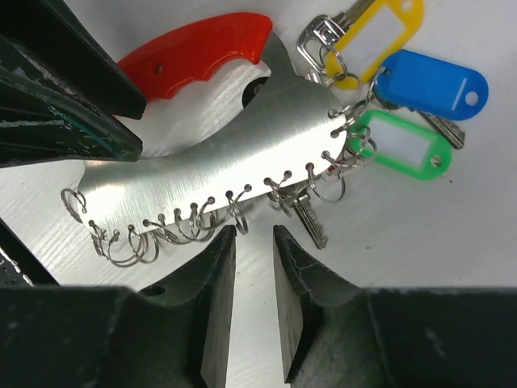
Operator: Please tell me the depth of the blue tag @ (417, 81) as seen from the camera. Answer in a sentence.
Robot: The z-distance from the camera to the blue tag @ (417, 81) is 136 millimeters.
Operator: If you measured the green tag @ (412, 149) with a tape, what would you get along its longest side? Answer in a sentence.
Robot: Judging from the image, the green tag @ (412, 149) is about 49 millimeters long.
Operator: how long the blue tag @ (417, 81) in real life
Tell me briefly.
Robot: End to end, the blue tag @ (417, 81) spans about 45 millimeters.
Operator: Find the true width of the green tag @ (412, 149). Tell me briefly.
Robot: The green tag @ (412, 149) measures 22 millimeters across.
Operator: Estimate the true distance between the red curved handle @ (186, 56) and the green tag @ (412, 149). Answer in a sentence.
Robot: The segment joining the red curved handle @ (186, 56) and the green tag @ (412, 149) has a length of 115 millimeters.
